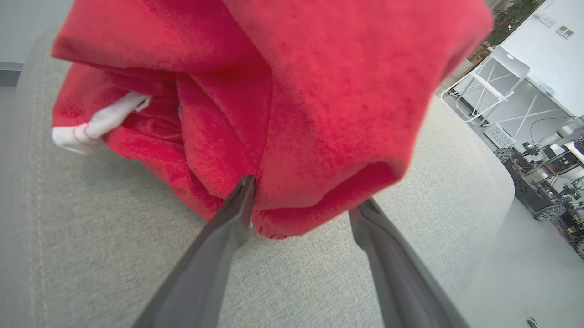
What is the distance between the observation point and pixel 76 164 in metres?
0.17

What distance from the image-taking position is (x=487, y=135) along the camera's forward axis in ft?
7.97

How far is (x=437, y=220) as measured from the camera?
27.9 centimetres

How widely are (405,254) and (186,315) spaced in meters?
0.06

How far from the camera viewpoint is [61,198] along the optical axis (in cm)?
14.8

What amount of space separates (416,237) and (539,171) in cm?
228.6

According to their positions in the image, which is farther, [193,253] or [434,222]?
[434,222]

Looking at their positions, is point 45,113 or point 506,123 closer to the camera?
point 45,113

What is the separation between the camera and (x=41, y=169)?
15.2cm

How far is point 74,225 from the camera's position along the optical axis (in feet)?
0.47

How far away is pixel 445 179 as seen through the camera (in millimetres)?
331

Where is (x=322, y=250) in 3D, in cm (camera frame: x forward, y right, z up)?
(18.9, 2.5, -6.0)

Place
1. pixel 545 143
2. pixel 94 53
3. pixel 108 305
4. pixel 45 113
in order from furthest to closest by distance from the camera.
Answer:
pixel 545 143, pixel 45 113, pixel 108 305, pixel 94 53

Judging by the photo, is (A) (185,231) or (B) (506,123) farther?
(B) (506,123)

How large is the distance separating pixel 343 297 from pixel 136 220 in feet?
0.53

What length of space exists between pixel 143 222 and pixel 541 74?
3366mm

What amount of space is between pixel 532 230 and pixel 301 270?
7.142ft

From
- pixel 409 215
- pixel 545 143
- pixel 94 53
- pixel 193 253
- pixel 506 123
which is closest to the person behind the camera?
pixel 193 253

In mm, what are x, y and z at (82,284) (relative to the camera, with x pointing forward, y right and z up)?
(126, -124, -62)

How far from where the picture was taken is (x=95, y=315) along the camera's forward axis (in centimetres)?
12.2

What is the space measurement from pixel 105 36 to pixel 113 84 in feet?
0.10

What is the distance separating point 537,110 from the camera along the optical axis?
209.5cm

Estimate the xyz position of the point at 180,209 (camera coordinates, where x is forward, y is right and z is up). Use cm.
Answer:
(17.2, -8.5, -2.3)
